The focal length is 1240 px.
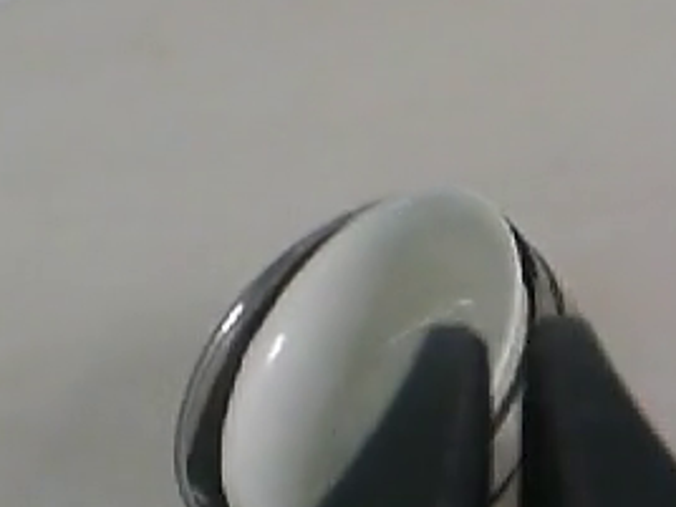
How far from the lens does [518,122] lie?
1.921 feet

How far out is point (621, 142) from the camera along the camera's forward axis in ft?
1.768

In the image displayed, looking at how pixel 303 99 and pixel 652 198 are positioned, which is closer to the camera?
pixel 652 198

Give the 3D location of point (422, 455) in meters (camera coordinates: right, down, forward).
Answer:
(0.006, 0.014, 0.092)

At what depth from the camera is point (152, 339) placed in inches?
24.62

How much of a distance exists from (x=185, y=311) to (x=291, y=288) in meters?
0.161

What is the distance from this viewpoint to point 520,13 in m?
0.642

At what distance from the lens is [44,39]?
934mm

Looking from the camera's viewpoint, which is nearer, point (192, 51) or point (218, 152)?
point (218, 152)

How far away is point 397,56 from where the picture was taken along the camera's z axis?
678 mm

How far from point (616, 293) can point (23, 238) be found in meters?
0.393

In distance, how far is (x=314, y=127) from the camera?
0.676m

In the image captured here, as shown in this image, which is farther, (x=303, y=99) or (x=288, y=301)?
(x=303, y=99)

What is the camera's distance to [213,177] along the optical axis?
69.3 centimetres

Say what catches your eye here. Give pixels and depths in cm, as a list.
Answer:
- white bowl (356,359): 47.6 cm

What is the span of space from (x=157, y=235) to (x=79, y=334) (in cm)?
6.3

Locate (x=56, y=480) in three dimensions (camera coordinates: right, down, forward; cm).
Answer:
(-12.1, 9.7, 59.2)

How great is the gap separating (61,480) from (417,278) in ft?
0.699
